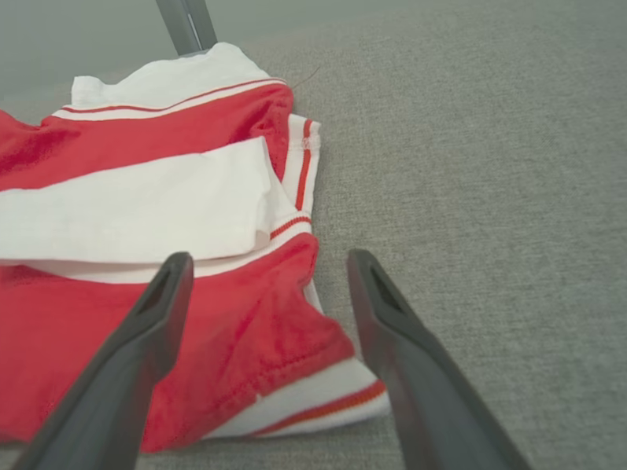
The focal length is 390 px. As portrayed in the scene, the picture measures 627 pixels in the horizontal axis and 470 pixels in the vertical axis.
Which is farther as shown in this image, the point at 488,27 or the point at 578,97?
the point at 488,27

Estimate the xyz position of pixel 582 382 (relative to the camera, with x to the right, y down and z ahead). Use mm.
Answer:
(75, 41, 118)

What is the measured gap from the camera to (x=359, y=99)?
21.7 cm

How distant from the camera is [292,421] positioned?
11.4 cm

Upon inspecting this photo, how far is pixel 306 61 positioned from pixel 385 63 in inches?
2.00

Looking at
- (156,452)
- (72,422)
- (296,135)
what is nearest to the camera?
(72,422)

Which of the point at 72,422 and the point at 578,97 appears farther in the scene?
the point at 578,97

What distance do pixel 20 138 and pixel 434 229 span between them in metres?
0.214

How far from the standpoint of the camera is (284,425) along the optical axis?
11.4cm

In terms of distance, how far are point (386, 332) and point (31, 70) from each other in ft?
2.401

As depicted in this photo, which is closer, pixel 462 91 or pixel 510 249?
pixel 510 249

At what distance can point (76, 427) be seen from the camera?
56 mm

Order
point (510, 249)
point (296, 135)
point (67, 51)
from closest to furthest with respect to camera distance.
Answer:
1. point (510, 249)
2. point (296, 135)
3. point (67, 51)

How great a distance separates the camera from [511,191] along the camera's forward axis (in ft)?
0.536

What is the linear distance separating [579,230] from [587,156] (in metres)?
0.042

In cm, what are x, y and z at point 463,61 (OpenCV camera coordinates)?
(8.4, -9.8, 23.0)

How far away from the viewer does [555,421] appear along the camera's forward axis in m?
0.113

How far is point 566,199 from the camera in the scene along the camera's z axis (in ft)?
0.519

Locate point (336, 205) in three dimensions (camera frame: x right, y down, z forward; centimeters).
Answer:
(0.9, -1.3, 16.7)

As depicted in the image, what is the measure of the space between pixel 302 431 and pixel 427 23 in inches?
10.47

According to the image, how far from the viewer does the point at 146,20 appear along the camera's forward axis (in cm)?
52.7

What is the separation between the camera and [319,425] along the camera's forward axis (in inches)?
4.48
